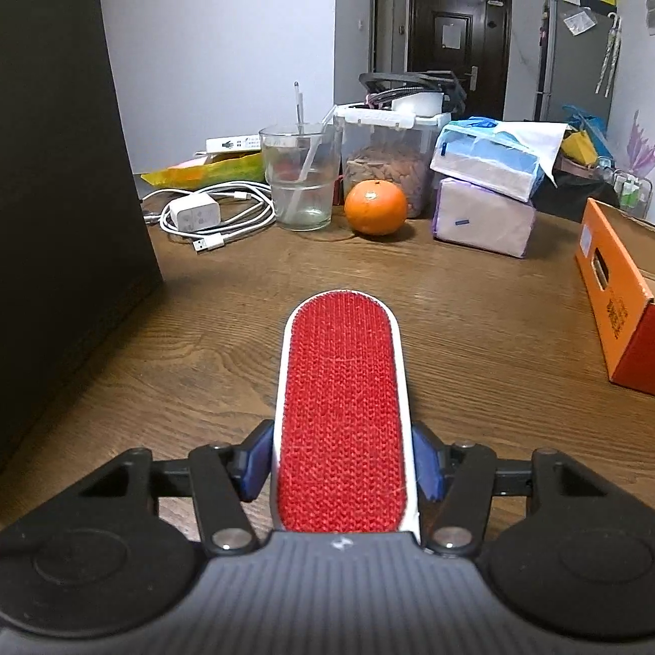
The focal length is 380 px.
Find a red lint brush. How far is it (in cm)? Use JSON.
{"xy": [341, 403], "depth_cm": 14.0}
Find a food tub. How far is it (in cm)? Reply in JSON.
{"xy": [385, 151], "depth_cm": 38.0}
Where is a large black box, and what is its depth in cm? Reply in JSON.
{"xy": [34, 226], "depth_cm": 16.8}
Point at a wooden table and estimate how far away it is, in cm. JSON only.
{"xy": [471, 312], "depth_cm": 28.4}
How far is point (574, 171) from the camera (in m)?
1.97
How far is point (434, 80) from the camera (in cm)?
33.3
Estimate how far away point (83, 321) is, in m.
0.23
